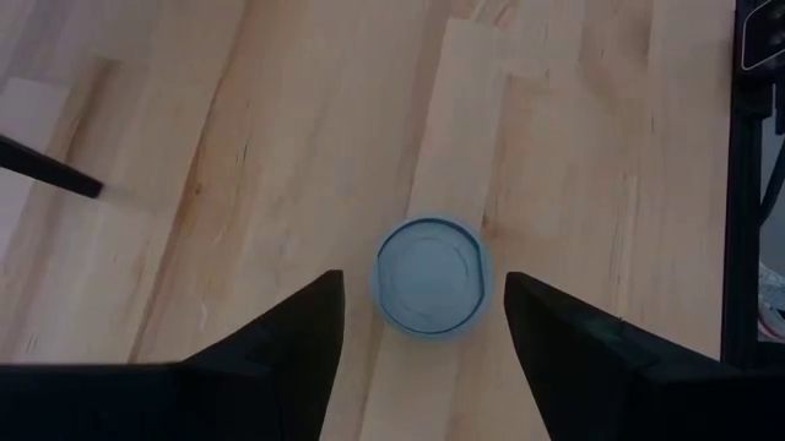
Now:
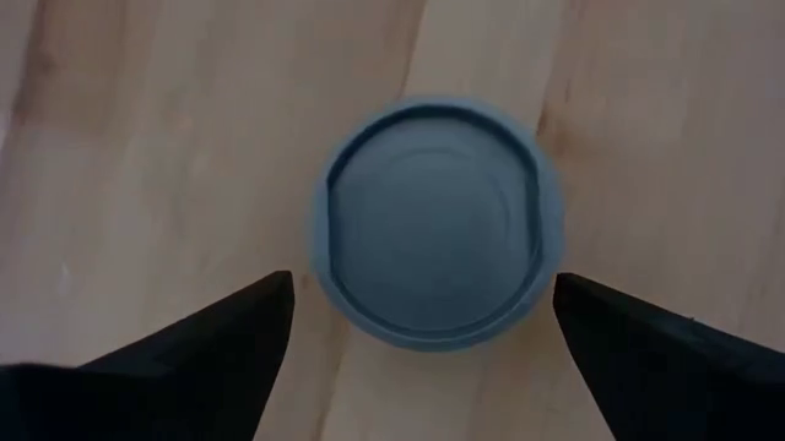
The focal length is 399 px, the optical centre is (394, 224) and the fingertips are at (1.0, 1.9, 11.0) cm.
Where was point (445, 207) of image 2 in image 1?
[435, 267]
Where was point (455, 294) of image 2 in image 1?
[441, 312]
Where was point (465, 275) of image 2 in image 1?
[446, 302]
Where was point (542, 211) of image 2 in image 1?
[483, 268]
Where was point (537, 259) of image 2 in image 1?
[482, 293]
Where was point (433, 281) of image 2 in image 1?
[430, 305]
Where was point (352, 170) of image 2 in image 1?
[388, 249]
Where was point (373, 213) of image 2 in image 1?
[399, 270]
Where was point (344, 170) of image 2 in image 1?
[384, 249]
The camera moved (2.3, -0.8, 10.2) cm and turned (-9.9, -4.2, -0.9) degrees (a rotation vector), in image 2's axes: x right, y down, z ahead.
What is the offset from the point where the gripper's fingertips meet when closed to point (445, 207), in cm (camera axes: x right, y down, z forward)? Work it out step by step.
Match in image 1: (435, 267)
Lens distortion: small, but there's too little parallax to triangulate reliably
Depth by eye ~ 10.6 cm
Right of the camera = (x - centre x) * depth / focal length = (445 - 394) * 10.6 / 399 = 1.4 cm
Down from the camera = (y - centre y) * depth / focal length = (207 - 224) * 10.6 / 399 = -0.5 cm
Offset = (right, down, depth) - fingertips = (1.4, -0.5, 10.6) - (1.0, 1.9, 11.0) = (0.4, -2.4, -0.4) cm
Would the fingertips close on that exact spot? no
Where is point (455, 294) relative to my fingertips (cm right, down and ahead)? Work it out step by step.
Match in image 1: (441, 312)
Lens distortion: small
Without the rotation = (441, 312) rotated by (9.9, 4.2, 0.9) degrees = (469, 243)
Shift in y = 243 - 294 = -51 px
Pixels from centre = 243 - 224 = 19 px
Depth = (focal length * move down - pixels from centre * move ahead) / shift = (399 * (-0.8) - 19 * 10.2) / (-51) = (-319.2 - 193.8) / (-51) = -513 / (-51) = 10.1 cm
Right of the camera = (x - centre x) * depth / focal length = (455 - 394) * 10.1 / 399 = 1.5 cm
Down from the camera = (y - centre y) * depth / focal length = (294 - 224) * 10.1 / 399 = 1.8 cm
Offset = (right, down, depth) - fingertips = (1.5, 1.8, 10.1) - (1.0, 1.9, 11.0) = (0.5, -0.1, -0.9) cm
Would the fingertips close on that exact spot? yes
